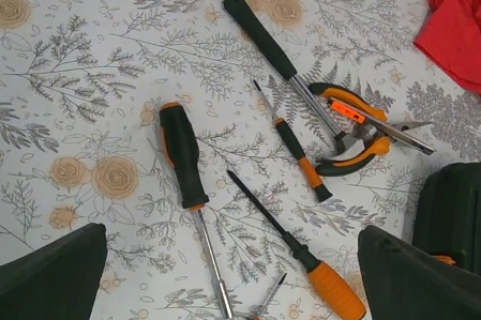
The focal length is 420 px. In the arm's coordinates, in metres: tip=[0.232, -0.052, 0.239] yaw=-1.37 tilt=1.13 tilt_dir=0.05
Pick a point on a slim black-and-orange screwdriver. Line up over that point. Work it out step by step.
Slim black-and-orange screwdriver: pixel (329, 285)
Where the gripper would land: (154, 258)
Gap right in the picture ≈ 0.157 m
Gap up in the picture ≈ -0.022 m
Picture right, in the arm's axes = (cos(yaw), sin(yaw)) = (cos(-1.37), sin(-1.37)) = (0.199, -0.980)
Picture up, in the arm's axes = (-sin(yaw), cos(yaw)) = (0.980, 0.199)
Move = gap right × picture right + gap up × picture up = 0.157 × (0.199, -0.980) + (-0.022) × (0.980, 0.199) = (0.010, -0.158) m
Target = tip + move = (0.232, -0.052) + (0.010, -0.158) = (0.242, -0.210) m
Length of the move = √(0.010² + (-0.158)²) = 0.158 m
Lined up already (within 0.02 m)? 0.158 ≥ 0.02, so no
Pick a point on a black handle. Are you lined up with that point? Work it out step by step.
Black handle: pixel (236, 6)
Where the gripper would land: (154, 258)
Gap right in the picture ≈ 0.068 m
Gap up in the picture ≈ 0.256 m
Picture right, in the arm's axes = (cos(yaw), sin(yaw)) = (cos(-1.37), sin(-1.37)) = (0.199, -0.980)
Picture up, in the arm's axes = (-sin(yaw), cos(yaw)) = (0.980, 0.199)
Move = gap right × picture right + gap up × picture up = 0.068 × (0.199, -0.980) + 0.256 × (0.980, 0.199) = (0.264, -0.016) m
Target = tip + move = (0.232, -0.052) + (0.264, -0.016) = (0.496, -0.068) m
Length of the move = √(0.264² + (-0.016)²) = 0.264 m
Lined up (within 0.02 m)? 0.264 ≥ 0.02, so no
